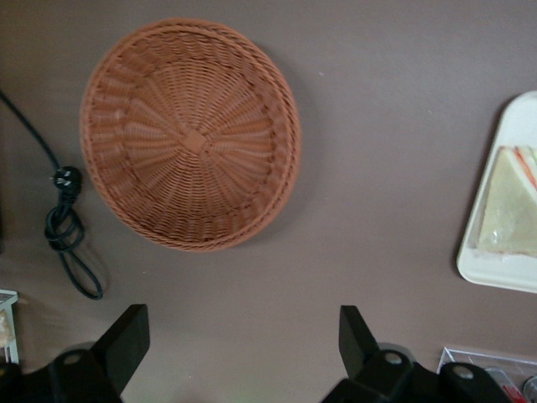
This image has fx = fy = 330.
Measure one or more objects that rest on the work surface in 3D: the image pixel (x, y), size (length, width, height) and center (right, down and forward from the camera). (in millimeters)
1. brown wicker basket: [190, 133]; [280, 280, 59]; [-102, -80, 442] mm

